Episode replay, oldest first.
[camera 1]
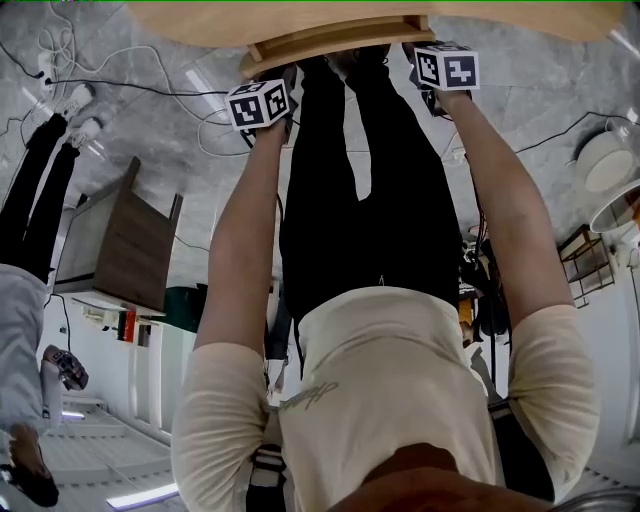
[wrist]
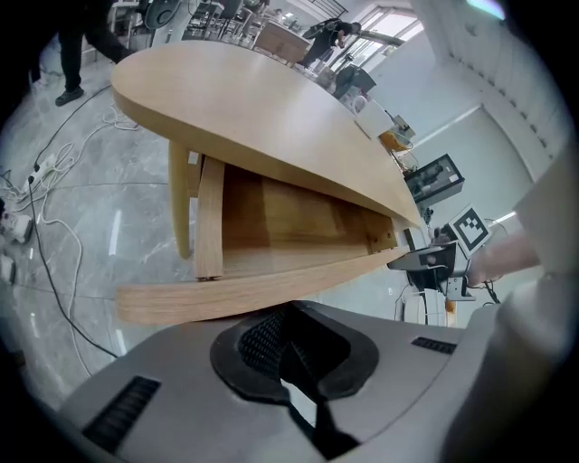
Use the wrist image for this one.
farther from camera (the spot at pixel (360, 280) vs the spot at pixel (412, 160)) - The spot at pixel (412, 160).
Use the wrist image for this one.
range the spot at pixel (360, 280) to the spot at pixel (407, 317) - 84.6cm.
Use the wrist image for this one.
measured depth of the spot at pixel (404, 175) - 200.5cm.
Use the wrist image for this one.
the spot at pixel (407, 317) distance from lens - 96.3cm.
